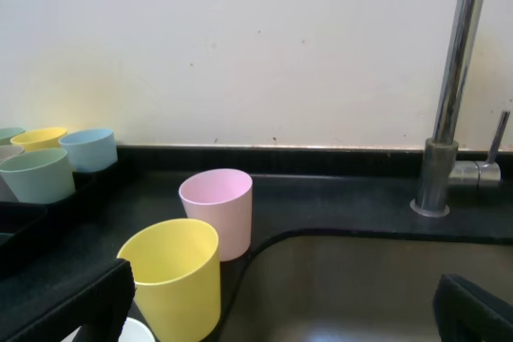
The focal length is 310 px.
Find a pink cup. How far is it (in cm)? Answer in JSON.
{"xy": [216, 190], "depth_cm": 35.6}
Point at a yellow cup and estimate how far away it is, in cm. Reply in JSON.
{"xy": [39, 139], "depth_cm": 51.1}
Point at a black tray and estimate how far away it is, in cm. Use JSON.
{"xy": [26, 229], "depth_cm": 34.4}
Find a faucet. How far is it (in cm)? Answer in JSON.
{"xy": [444, 172], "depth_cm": 37.8}
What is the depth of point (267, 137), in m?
0.500
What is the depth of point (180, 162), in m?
0.529
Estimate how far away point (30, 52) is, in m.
0.497
